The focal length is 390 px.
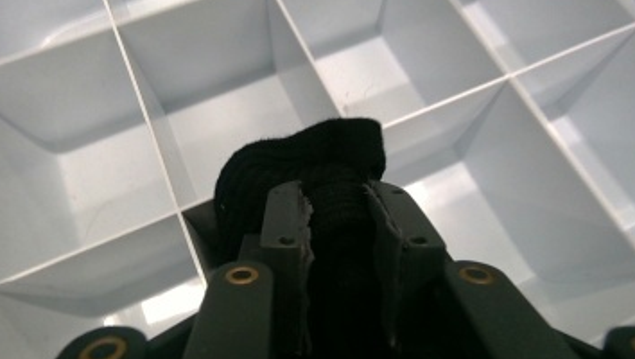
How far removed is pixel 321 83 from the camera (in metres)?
0.139

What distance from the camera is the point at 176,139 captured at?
0.185m

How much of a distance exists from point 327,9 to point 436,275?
0.150 metres

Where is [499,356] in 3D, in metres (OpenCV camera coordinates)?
(0.024, 0.023, 0.051)

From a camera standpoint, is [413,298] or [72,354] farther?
[413,298]

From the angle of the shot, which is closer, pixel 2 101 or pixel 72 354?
pixel 72 354

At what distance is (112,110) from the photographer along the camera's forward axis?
0.175 m

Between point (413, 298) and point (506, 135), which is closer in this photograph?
point (413, 298)

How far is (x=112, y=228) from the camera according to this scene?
0.548ft

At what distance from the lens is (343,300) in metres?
0.084

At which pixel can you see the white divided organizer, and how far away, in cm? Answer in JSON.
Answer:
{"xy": [49, 157], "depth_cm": 17.3}

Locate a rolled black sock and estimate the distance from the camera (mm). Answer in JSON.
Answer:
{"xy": [309, 160], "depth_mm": 109}

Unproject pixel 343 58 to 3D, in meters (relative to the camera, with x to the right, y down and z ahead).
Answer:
(0.013, -0.064, 0.209)

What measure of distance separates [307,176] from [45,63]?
114mm

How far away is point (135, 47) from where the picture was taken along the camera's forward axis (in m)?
0.152

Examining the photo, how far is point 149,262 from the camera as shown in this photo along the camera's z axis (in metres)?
0.143

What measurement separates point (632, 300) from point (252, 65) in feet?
0.556

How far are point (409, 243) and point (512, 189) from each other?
0.367 feet

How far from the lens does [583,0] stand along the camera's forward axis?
0.568ft
